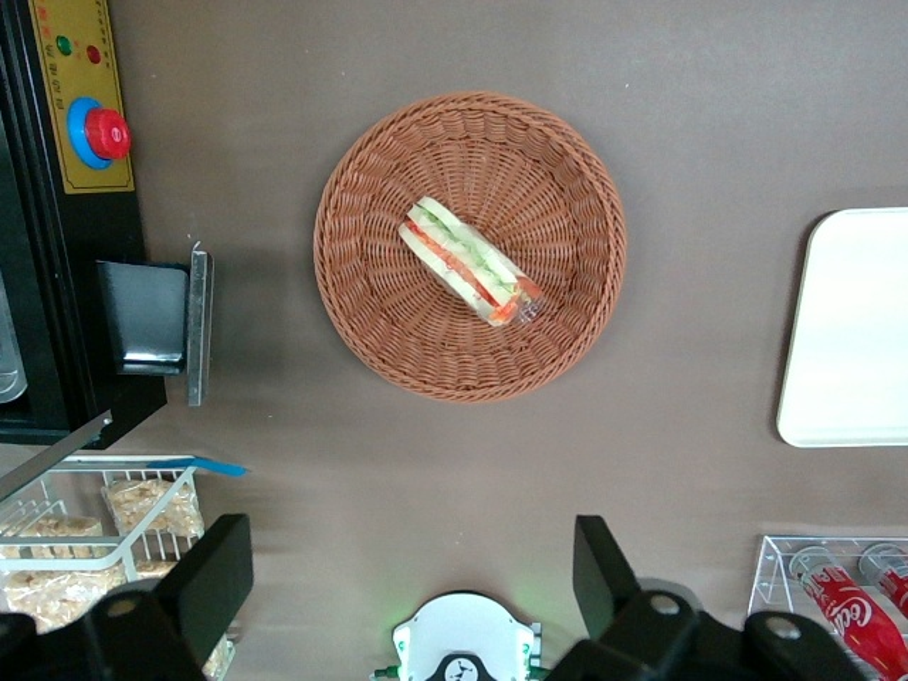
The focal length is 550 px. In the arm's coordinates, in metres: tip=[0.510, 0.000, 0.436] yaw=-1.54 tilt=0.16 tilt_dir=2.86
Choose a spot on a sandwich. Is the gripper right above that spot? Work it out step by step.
Sandwich: at (470, 261)
Going straight down, the gripper lands at: (459, 290)
Offset right in the picture ≈ 0.009 m
Offset up in the picture ≈ 0.025 m
Picture right, in the arm's axes = (cos(yaw), sin(yaw)) = (cos(-1.54), sin(-1.54)) = (0.031, -1.000)
Picture up, in the arm's axes = (-sin(yaw), cos(yaw)) = (1.000, 0.031)
Move = offset right * picture right + offset up * picture up = 0.009 * (0.031, -1.000) + 0.025 * (1.000, 0.031) = (0.025, -0.008) m
New position = tip + move = (0.510, 0.000) + (0.025, -0.008) = (0.535, -0.008) m
Length of the move = sqrt(0.025^2 + (-0.008)^2) = 0.026 m
Lined up (within 0.02 m)? 0.026 >= 0.02, so no
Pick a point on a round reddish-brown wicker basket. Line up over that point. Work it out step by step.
Round reddish-brown wicker basket: at (568, 327)
Going straight down, the gripper lands at: (459, 290)
Offset right in the picture ≈ 0.106 m
Offset up in the picture ≈ -0.052 m
Picture right, in the arm's axes = (cos(yaw), sin(yaw)) = (cos(-1.54), sin(-1.54)) = (0.031, -1.000)
Picture up, in the arm's axes = (-sin(yaw), cos(yaw)) = (1.000, 0.031)
Move = offset right * picture right + offset up * picture up = 0.106 * (0.031, -1.000) + (-0.052) * (1.000, 0.031) = (-0.049, -0.108) m
New position = tip + move = (0.510, 0.000) + (-0.049, -0.108) = (0.461, -0.108) m
Length of the move = sqrt((-0.049)^2 + (-0.108)^2) = 0.119 m
Lined up to begin with (within 0.02 m)? 0.119 >= 0.02, so no
